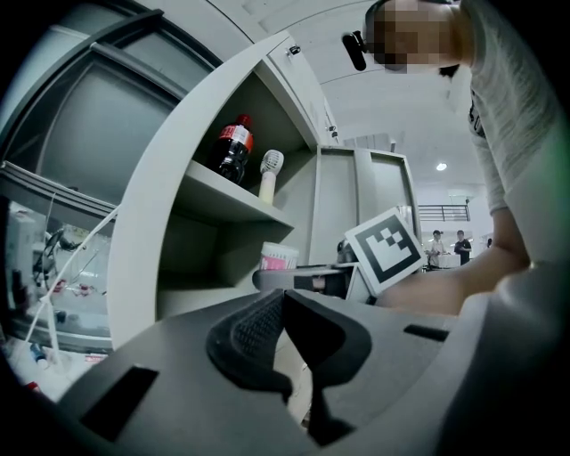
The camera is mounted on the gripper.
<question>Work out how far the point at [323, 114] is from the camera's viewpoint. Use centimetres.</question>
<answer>41.7 cm.</answer>
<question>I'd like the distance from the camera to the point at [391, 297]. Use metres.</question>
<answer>0.107 m.</answer>
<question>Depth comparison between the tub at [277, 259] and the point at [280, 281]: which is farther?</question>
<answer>The tub at [277, 259].</answer>
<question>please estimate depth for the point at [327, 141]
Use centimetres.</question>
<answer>40.9 cm.</answer>
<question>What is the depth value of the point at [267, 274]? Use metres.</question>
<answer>0.154 m.</answer>
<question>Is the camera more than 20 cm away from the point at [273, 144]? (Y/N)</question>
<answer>Y.</answer>
